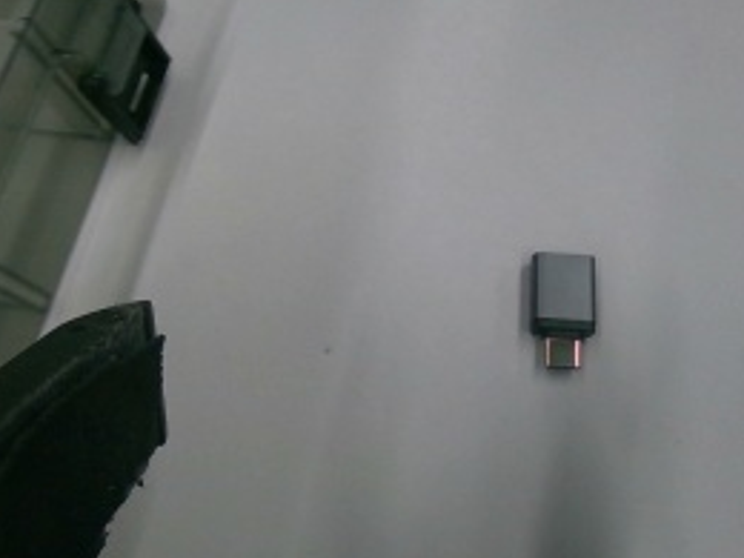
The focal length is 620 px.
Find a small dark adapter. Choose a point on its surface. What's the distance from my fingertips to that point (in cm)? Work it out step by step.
Where the fingertips would meet: at (462, 324), depth ≈ 11.4 cm
Small dark adapter: at (562, 273), depth ≈ 14.3 cm
Ahead = object depth − fingertip depth = 14.3 − 11.4 = 2.9 cm
Right of the fingertips ≈ 2.5 cm
Down from the fingertips ≈ -1.0 cm
Distance = √(ahead² + right² + down²) = √(2.9² + 2.5² + (-1.0)²) = 4.0 cm
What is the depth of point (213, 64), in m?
0.18
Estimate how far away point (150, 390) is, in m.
0.08
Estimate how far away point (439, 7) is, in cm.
18.0
